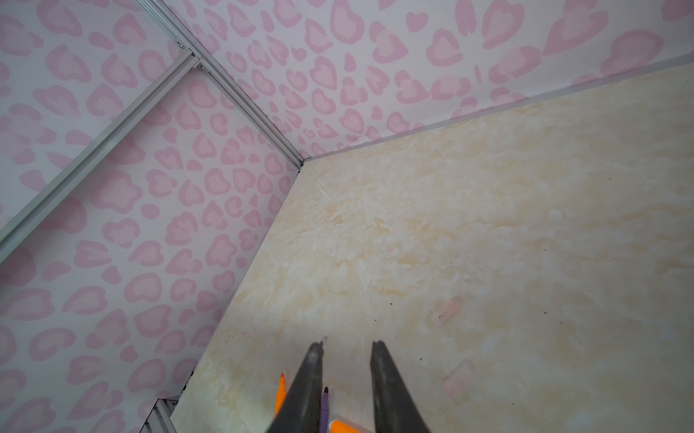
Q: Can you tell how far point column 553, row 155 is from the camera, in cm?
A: 34.9 centimeters.
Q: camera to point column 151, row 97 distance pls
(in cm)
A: 55.9 centimeters.
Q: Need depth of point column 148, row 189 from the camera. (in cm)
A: 58.2 centimeters.
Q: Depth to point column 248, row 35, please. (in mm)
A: 566 millimeters.
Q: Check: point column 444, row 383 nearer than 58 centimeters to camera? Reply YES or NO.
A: YES.
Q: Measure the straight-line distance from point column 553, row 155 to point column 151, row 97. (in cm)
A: 79.3 centimeters.
